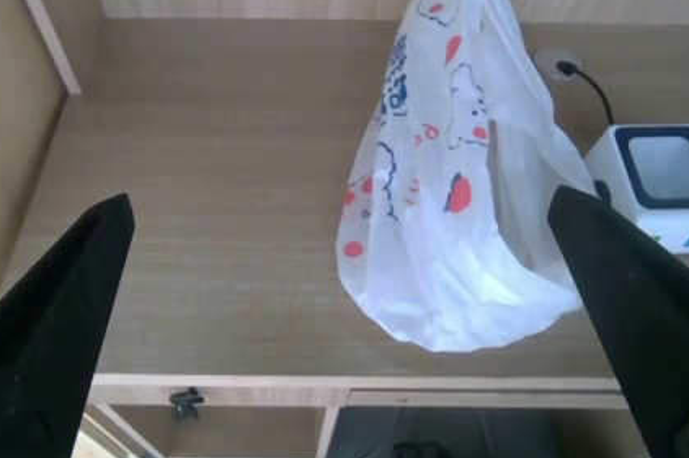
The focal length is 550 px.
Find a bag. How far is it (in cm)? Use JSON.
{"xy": [461, 173], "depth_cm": 38.8}
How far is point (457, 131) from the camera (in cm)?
40.5
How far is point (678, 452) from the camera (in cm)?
8.7
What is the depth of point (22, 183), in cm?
55.5
